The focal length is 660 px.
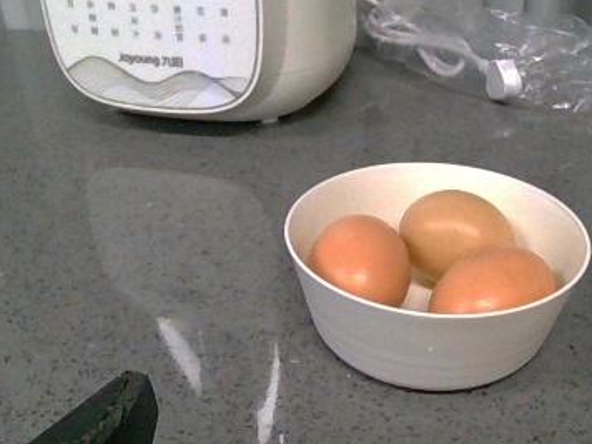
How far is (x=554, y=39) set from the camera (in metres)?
0.519

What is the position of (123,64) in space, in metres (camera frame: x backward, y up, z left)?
(-0.450, 0.103, 0.112)

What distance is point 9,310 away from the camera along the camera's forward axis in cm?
30.3

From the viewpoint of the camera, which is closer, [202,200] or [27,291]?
[27,291]

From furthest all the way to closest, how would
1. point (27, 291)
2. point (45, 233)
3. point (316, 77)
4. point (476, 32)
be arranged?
point (476, 32) > point (316, 77) > point (45, 233) > point (27, 291)

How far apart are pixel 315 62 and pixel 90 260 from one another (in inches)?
8.41

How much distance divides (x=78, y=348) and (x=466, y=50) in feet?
1.405

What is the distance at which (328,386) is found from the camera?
0.251m

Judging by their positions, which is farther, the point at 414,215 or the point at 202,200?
the point at 202,200

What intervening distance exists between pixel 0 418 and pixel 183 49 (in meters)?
0.263

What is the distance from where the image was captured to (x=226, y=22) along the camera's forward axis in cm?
41.8

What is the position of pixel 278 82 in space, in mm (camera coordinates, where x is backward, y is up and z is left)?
(-449, 93, 11)

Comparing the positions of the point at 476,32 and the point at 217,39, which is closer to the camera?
the point at 217,39

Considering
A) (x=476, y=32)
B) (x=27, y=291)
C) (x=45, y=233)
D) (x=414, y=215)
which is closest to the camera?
(x=414, y=215)

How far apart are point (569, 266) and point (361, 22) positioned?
0.468 metres

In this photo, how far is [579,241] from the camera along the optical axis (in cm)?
25.0

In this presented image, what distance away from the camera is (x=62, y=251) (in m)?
0.345

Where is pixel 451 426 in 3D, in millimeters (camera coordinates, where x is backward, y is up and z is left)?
(-230, -73, -55)

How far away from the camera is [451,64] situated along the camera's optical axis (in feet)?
1.935

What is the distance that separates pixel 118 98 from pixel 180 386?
266 millimetres

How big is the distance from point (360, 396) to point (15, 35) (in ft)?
2.151

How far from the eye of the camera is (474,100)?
0.536 m

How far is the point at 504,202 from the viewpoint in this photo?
292mm
